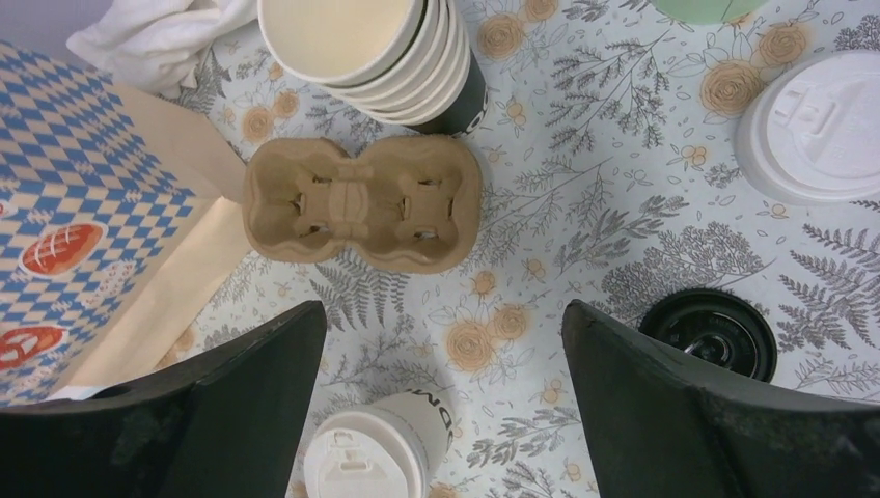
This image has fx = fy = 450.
State the distance between the gripper fingertips and the top cup seen at (337, 40). Answer in mm. A rough figure will do. Tell me briefly.
Answer: approx 143 mm
How far in front of the tool tip does the round white lid seen at (823, 113) sit along the gripper's pointing direction, ignoring sideways offset? Answer in mm. A rough figure will do. Tell me briefly.
Answer: 149 mm along the approach axis.
How far must I translate sideways so my jaws align with the round white lid seen at (823, 113)? Answer in mm. A rough figure will do. Tell me briefly.
Answer: 223 mm right.
